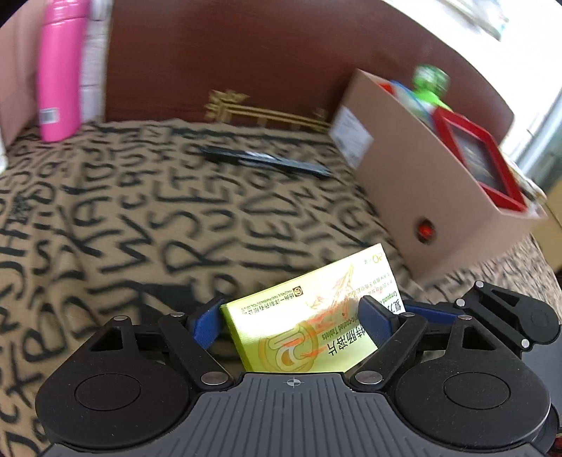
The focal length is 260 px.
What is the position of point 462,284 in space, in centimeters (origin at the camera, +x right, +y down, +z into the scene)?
(21.3, 5.7, 27.4)

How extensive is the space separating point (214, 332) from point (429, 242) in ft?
0.697

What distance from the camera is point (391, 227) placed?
28.4 centimetres

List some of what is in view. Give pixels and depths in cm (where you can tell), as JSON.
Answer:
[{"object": "single cardboard box", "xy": [432, 197], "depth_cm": 22.6}, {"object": "pink bottle", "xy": [60, 70]}]

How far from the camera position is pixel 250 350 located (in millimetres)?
121

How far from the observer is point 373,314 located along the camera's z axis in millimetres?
121

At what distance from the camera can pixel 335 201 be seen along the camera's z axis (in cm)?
28.3

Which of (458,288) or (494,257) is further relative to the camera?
(494,257)

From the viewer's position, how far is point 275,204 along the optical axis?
0.246 metres

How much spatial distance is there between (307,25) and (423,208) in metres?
0.271

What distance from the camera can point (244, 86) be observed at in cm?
31.1

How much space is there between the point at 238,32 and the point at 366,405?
36.5 cm

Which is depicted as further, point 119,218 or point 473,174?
point 473,174

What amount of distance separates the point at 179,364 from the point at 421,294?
23.7 centimetres

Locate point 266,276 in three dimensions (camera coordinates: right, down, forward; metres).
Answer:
(-0.018, 0.028, 0.194)

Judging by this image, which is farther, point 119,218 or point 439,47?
point 439,47

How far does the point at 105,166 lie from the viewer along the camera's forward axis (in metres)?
0.203

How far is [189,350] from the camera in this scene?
0.072 metres
